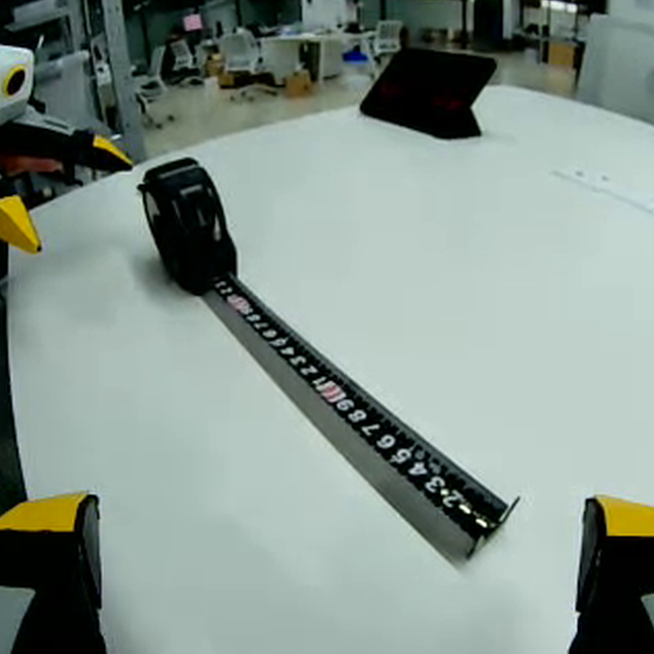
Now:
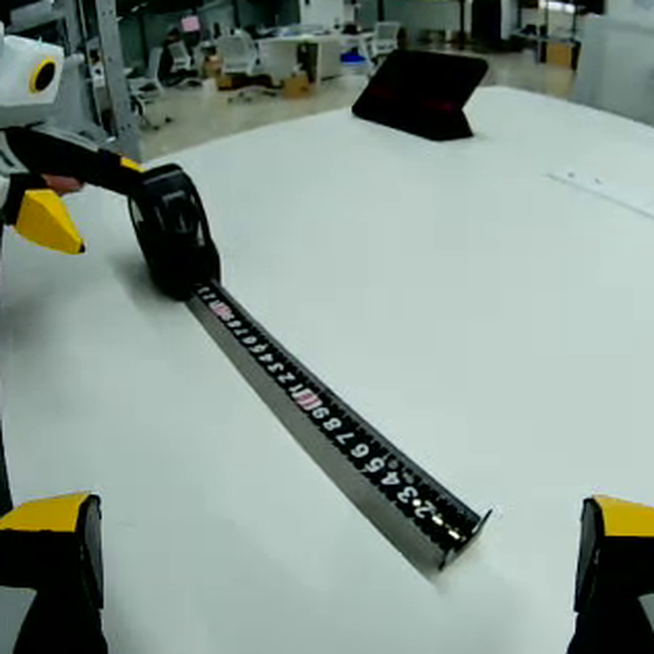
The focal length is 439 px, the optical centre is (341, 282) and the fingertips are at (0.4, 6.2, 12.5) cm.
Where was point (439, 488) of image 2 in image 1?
[466, 477]
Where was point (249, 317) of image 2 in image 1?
[268, 311]
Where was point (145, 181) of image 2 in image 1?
[161, 175]
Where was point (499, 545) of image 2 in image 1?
[523, 533]
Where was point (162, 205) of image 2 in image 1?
[180, 199]
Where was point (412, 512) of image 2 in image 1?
[440, 501]
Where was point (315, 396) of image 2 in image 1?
[339, 388]
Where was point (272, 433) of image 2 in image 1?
[293, 426]
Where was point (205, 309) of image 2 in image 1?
[223, 303]
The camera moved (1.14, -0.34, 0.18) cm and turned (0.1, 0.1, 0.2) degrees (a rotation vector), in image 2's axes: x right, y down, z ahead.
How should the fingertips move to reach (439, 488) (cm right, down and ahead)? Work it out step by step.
In image 1: (466, 477)
Lens distortion: too large to triangulate
Depth ≈ 16.2 cm
Right of the camera ≈ 4.0 cm
Down from the camera ≈ 8.4 cm
From the fingertips = (right, down, depth) - fingertips = (4.0, 8.4, 16.2) - (0.4, 6.2, 12.5) = (3.6, 2.2, 3.7) cm
Between the fingers? no
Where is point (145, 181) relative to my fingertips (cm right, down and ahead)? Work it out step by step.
In image 1: (161, 175)
Lens distortion: too large to triangulate
Depth ≈ 28.1 cm
Right of the camera ≈ -13.7 cm
Down from the camera ≈ -7.2 cm
From the fingertips = (right, down, depth) - fingertips = (-13.7, -7.2, 28.1) - (0.4, 6.2, 12.5) = (-14.1, -13.4, 15.6) cm
Between the fingers? no
